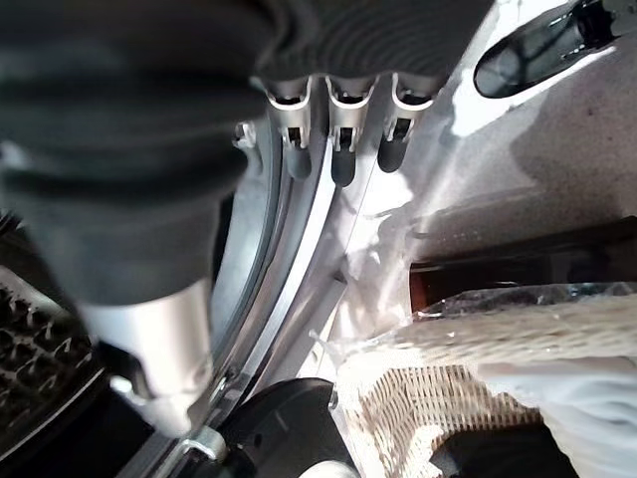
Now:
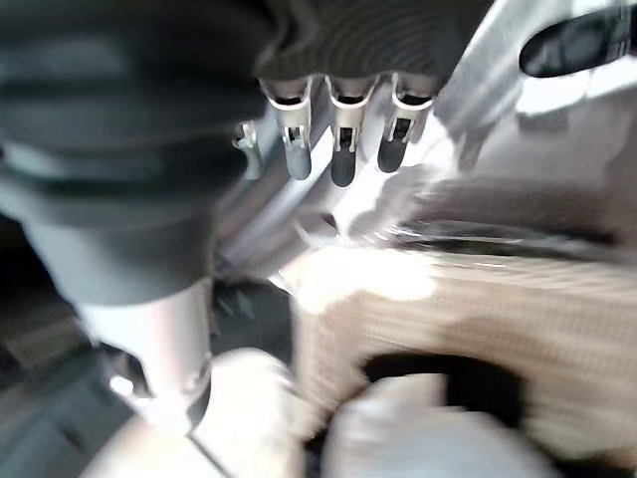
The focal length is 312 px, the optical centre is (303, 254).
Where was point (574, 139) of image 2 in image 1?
[555, 136]
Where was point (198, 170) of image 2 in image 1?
on the gripper
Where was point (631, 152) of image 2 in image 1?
[618, 128]
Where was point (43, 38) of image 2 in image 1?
on the gripper
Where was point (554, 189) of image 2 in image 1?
[557, 186]
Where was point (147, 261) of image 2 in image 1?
on the gripper
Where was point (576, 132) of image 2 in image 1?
[554, 129]
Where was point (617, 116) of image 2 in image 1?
[588, 101]
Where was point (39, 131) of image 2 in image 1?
on the gripper
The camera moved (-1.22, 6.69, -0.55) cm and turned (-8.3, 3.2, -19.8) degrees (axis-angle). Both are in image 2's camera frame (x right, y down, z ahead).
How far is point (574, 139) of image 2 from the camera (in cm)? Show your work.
Match in image 1: (555, 136)
Lens distortion: small
With the camera's turn undone = (555, 136) rotated by (8.3, -3.2, 19.8) degrees = (570, 181)
Disparity in y = 181 - 139 = 42 px
Pixels from centre = 181 - 254 = -73 px
Depth = (focal length · move down - pixels from centre · move ahead) / disparity = (312 · 6.69 - (-73) · (-0.55)) / 42 = (2087.28 - 40.15) / 42 = 2047.13 / 42 = 48.7 cm
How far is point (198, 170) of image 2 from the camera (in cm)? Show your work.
Match in image 1: it moves with the camera, so can't triangulate
Depth by eye ≈ 6.3 cm
